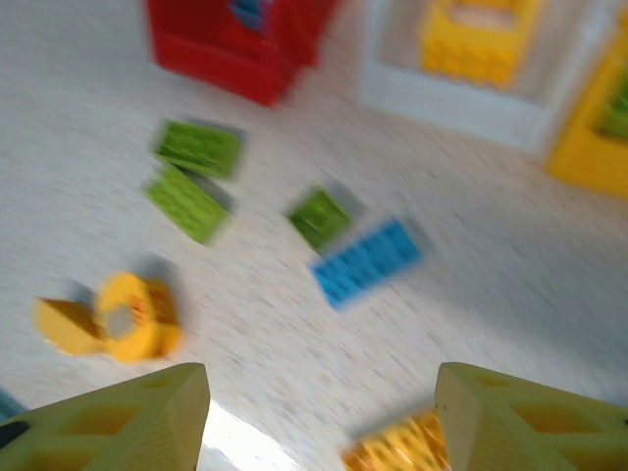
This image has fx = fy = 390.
Input: The small green brick at x=190, y=208 is the destination. Which way should the blue brick at x=349, y=272 be pushed: left or right?
Output: left
Input: Toward the orange-yellow brick at x=478, y=54: must the blue brick at x=349, y=272 shift left or right in the frame?
Output: right
Input: Is a finger opening of 0.05 m wide enough for the blue brick at x=349, y=272? (Y/N)
Output: Y
Input: Is the small green brick at x=190, y=208 narrow enough for gripper fingers that max out at 0.015 m? (Y/N)
Output: N
Input: For a robot that picked up the red open-topped plastic bin at x=217, y=49, which way would it carry it to reach the orange-yellow brick at x=478, y=54, left or right in the frame?
Output: right
Input: To head to the red open-topped plastic bin at x=217, y=49, should the blue brick at x=349, y=272 move down or up in the image?
Output: up
Input: Toward the small green brick at x=190, y=208 in the image: is the orange-yellow brick at x=478, y=54 moved up or down?
Output: down
